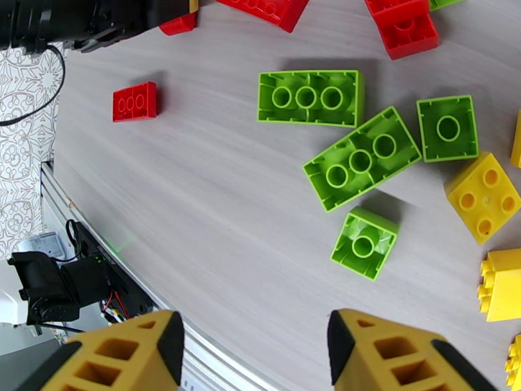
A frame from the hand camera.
Suppose the wrist-camera picture is spun 180 degrees. Of the green brick at (301, 96) or the yellow lego at (481, 194), which ends up closer to the image's bottom?
the green brick
With x increasing rightward in the image, would sorting the list [the green brick at (301, 96), the yellow lego at (481, 194)] by descending x leave it unchanged?
no
Imagine showing someone this image flipped left-to-right; which object would they see farther right, the green brick at (301, 96) or the yellow lego at (481, 194)?
the green brick
If the camera moved only as far as the yellow lego at (481, 194) is away, would it still fall short of the green brick at (301, 96)?
yes
